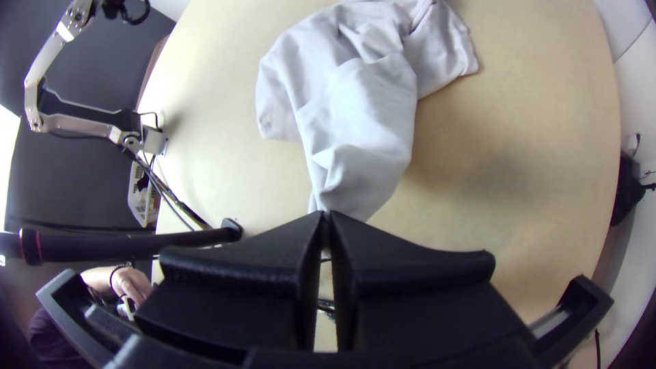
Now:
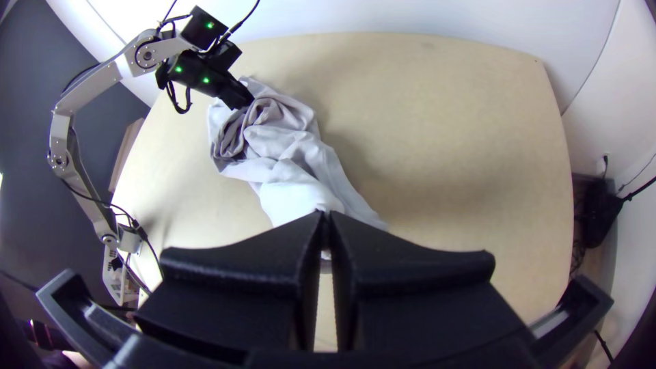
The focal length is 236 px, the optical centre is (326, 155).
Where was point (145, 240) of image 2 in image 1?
[171, 139]
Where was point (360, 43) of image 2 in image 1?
out of view
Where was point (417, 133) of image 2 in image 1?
[480, 23]
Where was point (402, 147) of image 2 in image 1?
[465, 33]
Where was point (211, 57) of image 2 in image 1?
out of view
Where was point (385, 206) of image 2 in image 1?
[448, 85]
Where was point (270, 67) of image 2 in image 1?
out of view
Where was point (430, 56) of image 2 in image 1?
out of view
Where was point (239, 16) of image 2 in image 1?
out of view
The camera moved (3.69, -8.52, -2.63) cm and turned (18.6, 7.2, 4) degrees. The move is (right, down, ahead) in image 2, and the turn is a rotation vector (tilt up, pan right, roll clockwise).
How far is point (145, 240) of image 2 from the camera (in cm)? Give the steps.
Match in image 1: (171, 139)
Lens distortion: too large to triangulate
Depth by eye ≈ 44.0 cm
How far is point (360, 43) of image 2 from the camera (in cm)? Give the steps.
Match in image 1: out of view, so can't triangulate
Depth by eye ≈ 50.9 cm
